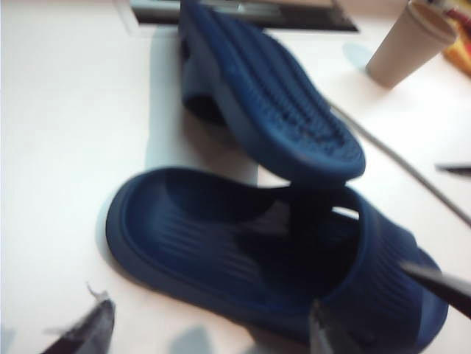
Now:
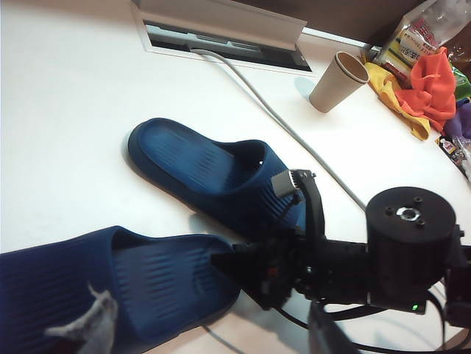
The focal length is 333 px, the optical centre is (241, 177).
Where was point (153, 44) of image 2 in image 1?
[141, 24]
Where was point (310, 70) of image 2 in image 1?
[356, 31]
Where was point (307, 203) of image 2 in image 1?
moved
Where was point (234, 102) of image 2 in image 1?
hidden
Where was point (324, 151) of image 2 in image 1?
[402, 147]
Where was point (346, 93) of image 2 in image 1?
[424, 58]
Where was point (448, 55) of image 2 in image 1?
out of view
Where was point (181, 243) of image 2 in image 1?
out of view
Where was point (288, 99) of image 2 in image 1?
[340, 76]
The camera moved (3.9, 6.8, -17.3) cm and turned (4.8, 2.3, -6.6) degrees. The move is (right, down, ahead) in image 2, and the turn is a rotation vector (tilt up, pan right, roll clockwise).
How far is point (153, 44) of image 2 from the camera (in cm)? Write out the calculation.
Match in image 1: (141, 24)
Lens distortion: small
Without the rotation = (141, 24) rotated by (-4.8, -2.3, 6.6) degrees = (146, 44)
Shift in x = 146 − 153 = -7 px, too small to triangulate
Depth by eye ≈ 54.6 cm
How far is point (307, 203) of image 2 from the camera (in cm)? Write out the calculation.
Match in image 1: it moved, so can't triangulate
Depth by eye ≈ 32.6 cm
